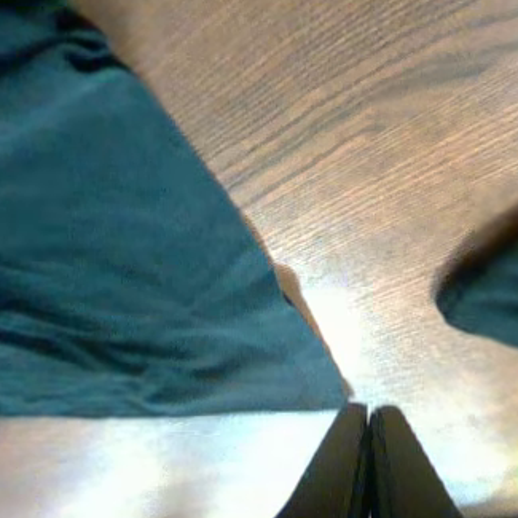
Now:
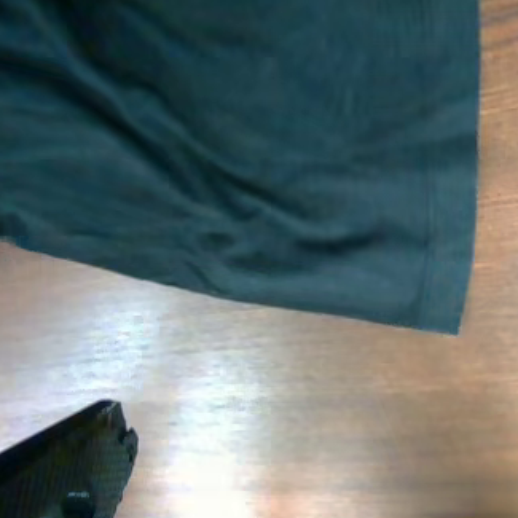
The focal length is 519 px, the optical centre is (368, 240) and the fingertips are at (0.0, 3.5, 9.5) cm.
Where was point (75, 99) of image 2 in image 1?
out of view
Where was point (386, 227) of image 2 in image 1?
[245, 351]
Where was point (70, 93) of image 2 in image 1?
out of view
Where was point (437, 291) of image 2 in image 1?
[315, 380]
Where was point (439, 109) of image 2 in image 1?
[229, 265]
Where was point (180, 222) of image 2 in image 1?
[97, 379]
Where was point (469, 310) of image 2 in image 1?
[348, 386]
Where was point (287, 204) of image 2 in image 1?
[164, 353]
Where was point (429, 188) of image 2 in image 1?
[256, 323]
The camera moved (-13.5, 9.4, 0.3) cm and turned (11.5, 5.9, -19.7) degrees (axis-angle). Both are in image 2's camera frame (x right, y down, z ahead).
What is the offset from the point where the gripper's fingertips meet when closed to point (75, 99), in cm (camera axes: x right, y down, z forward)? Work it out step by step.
Same point in image 1: out of view, so can't triangulate
Depth by eye: about 27.7 cm
Right of the camera: about -15.8 cm
Down from the camera: about -7.6 cm
Offset = (right, down, depth) - fingertips = (-15.8, -7.6, 27.7) - (0.0, 3.5, 9.5) = (-15.8, -11.1, 18.2) cm
If I closed now, would that point be between the fingertips? no
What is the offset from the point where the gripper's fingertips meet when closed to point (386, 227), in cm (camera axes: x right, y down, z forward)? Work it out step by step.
Same point in image 1: (245, 351)
Lens distortion: small
With the camera's turn undone = (245, 351) rotated by (-11.5, -5.9, 19.7) degrees = (126, 407)
Parallax in x = 126 - 386 = -260 px
Pixels from centre = 126 - 368 = -242 px
Depth = (focal length * move right - pixels from centre * move ahead) / parallax = (519 * (-13.5) - (-242) * 0.3) / (-260) = (-7006.5 - (-72.6)) / (-260) = -6933.9 / (-260) = 26.7 cm
Right of the camera = (x - centre x) * depth / focal length = (386 - 368) * 26.7 / 519 = 0.9 cm
Down from the camera = (y - centre y) * depth / focal length = (227 - 240) * 26.7 / 519 = -0.7 cm
Offset = (right, down, depth) - fingertips = (0.9, -0.7, 26.7) - (0.0, 3.5, 9.5) = (0.9, -4.2, 17.2) cm
If I closed now, would that point be between the fingertips? no
